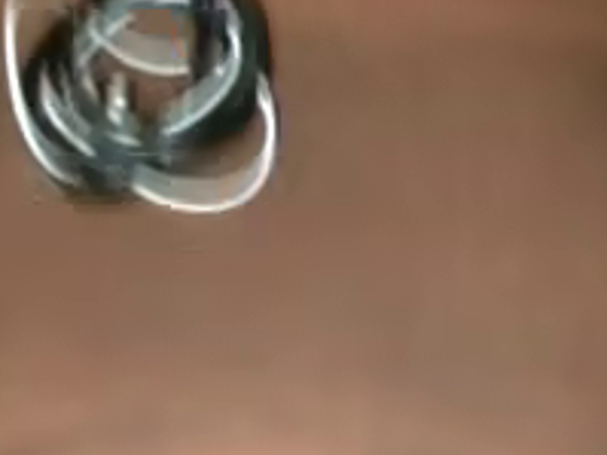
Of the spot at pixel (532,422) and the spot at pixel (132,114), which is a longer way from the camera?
The spot at pixel (132,114)

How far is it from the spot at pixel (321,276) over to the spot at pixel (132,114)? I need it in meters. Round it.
About 0.11 metres

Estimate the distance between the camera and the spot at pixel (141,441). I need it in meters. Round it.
About 0.41 metres

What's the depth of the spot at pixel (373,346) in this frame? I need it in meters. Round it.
About 0.39 metres

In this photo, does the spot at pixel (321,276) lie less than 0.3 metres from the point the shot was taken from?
No

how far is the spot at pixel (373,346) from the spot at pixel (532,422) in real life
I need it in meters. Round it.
About 0.07 metres

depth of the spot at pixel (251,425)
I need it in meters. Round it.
About 0.40 metres

